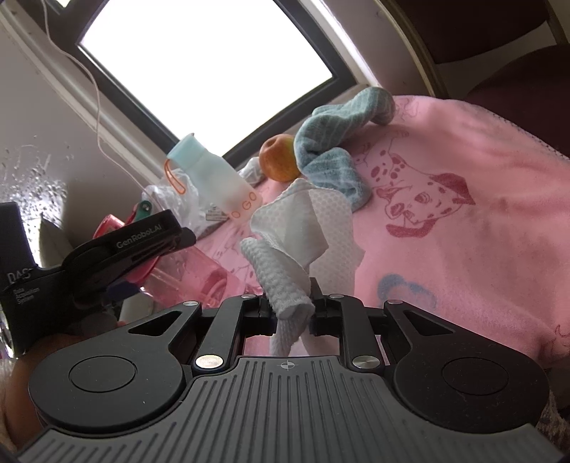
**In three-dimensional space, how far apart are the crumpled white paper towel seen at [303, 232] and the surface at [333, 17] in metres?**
0.41 m

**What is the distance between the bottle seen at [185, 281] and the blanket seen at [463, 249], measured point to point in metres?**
0.23 m

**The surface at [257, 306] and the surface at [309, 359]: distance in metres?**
0.04 m

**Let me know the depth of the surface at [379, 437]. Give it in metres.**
0.03 m

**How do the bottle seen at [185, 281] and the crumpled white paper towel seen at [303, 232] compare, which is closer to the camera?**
the crumpled white paper towel

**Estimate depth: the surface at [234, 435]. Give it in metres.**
0.04 m

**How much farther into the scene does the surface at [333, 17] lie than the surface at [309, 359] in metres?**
0.27 m

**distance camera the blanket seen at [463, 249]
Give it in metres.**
0.16 m

